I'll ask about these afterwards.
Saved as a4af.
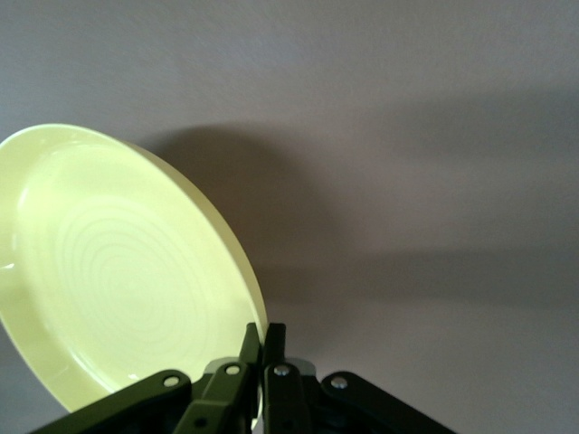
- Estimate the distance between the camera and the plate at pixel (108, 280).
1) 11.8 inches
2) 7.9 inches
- 2) 7.9 inches
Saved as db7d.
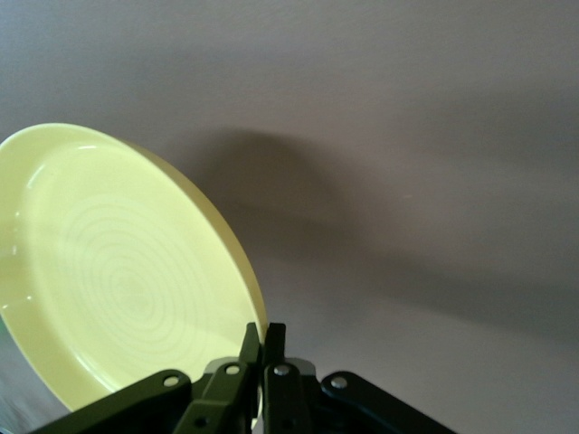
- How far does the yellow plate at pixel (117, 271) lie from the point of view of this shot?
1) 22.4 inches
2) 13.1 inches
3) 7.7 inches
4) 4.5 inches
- 3) 7.7 inches
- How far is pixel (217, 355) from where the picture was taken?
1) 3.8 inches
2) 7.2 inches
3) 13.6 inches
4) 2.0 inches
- 2) 7.2 inches
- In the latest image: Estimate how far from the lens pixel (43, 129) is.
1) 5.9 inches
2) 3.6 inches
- 1) 5.9 inches
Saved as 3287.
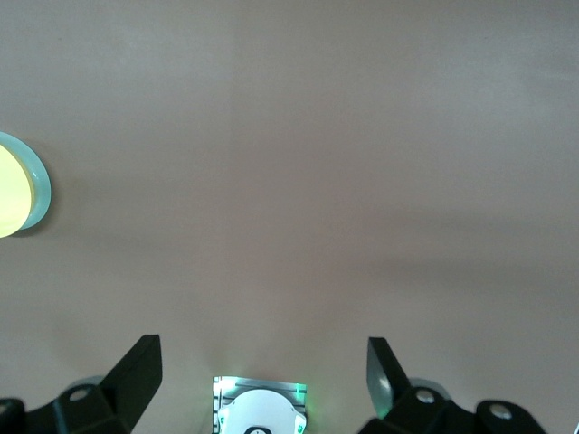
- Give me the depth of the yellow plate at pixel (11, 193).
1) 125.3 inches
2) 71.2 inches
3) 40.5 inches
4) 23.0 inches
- 4) 23.0 inches
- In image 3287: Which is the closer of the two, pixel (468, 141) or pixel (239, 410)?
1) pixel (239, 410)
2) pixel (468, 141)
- 2) pixel (468, 141)
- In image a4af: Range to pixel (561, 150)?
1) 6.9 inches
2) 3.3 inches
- 1) 6.9 inches
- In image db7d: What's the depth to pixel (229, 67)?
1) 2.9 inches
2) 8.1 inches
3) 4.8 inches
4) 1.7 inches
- 2) 8.1 inches
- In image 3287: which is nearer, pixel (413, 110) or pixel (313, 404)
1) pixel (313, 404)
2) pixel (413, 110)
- 2) pixel (413, 110)
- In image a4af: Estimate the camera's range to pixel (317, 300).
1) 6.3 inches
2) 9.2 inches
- 2) 9.2 inches
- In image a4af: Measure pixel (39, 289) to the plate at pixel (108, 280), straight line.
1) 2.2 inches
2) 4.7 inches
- 1) 2.2 inches
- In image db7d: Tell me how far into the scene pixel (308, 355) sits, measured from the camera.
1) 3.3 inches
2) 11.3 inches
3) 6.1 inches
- 2) 11.3 inches
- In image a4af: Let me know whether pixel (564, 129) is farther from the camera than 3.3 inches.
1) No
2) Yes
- 2) Yes
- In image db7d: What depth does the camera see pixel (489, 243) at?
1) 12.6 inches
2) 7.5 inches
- 2) 7.5 inches
